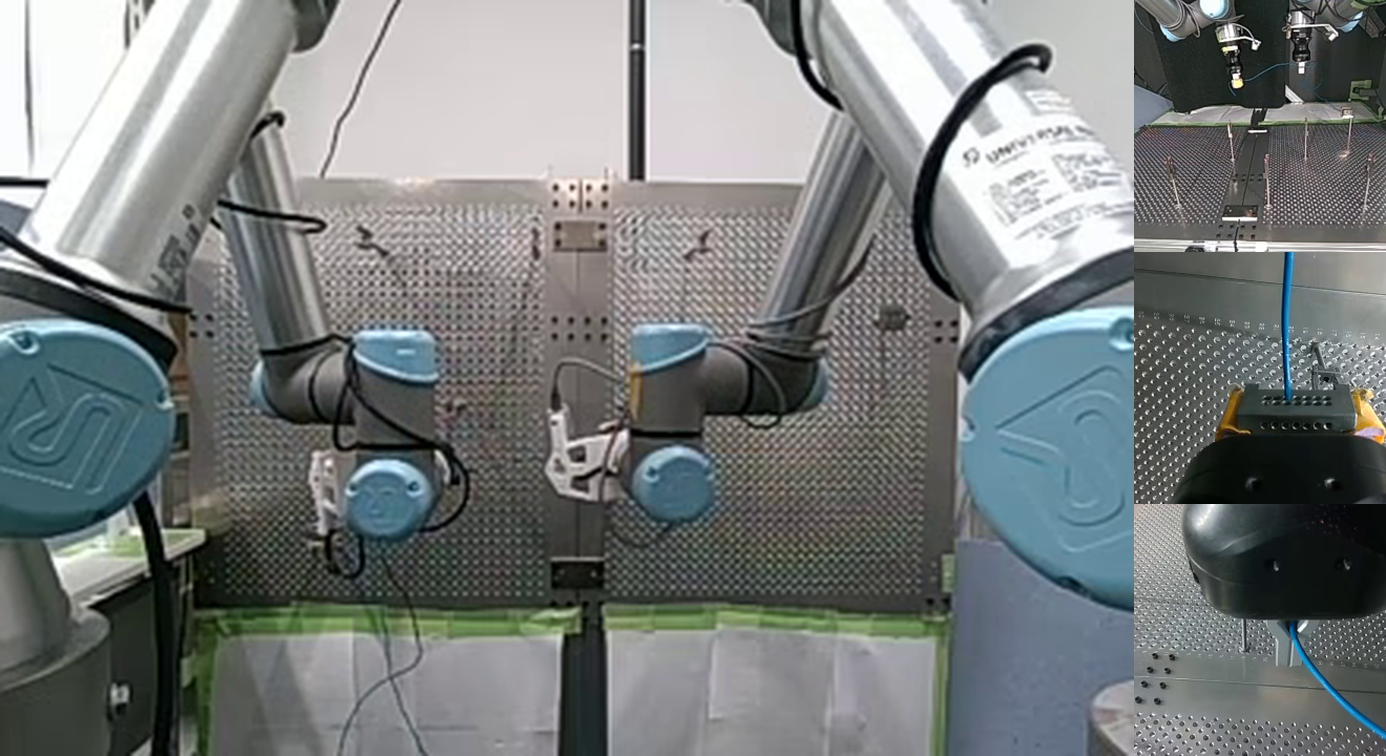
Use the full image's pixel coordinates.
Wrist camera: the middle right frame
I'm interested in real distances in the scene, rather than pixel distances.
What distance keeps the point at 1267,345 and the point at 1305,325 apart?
0.063m

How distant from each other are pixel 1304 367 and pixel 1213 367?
5.40 inches

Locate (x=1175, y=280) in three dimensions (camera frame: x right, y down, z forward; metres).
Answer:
(-0.112, -0.131, 0.448)

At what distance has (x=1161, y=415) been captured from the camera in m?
0.509

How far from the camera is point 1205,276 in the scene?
443 millimetres

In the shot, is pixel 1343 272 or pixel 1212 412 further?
pixel 1212 412

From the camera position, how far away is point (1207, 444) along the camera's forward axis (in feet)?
1.759

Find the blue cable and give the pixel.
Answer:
[1286,319]

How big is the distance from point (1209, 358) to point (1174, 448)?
165 mm

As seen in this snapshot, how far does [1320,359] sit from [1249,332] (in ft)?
0.357

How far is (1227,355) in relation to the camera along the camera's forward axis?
1.570ft

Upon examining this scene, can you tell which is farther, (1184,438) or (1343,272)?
(1184,438)

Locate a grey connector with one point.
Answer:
[1295,406]

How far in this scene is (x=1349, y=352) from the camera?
45.6 centimetres

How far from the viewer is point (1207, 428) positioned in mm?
524

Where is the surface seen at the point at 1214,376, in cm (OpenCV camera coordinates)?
(-6.9, -0.2, 49.2)

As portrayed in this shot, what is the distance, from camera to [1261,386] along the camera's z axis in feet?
1.619

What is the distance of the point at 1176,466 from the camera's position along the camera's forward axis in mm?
550
